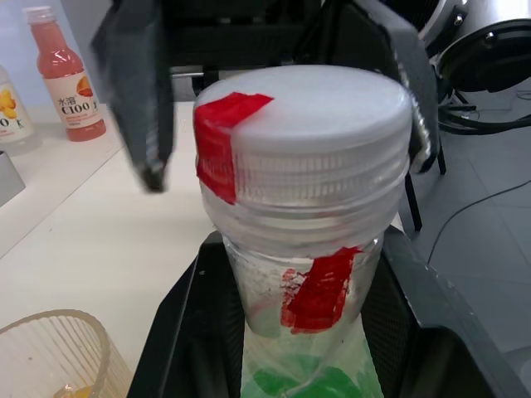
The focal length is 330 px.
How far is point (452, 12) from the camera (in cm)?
19.8
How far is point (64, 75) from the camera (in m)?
0.506
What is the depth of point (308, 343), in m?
0.069
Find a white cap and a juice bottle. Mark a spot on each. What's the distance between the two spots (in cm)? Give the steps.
White cap: at (43, 14), depth ≈ 47.8 cm
Juice bottle: at (60, 65), depth ≈ 50.1 cm
Offset in the image plane ≈ 6.7 cm
Depth offset = 50.1 - 47.8 = 2.3 cm
Distance = √(offset in the image plane² + depth offset²) = √(6.7² + 2.3²) = 7.1 cm
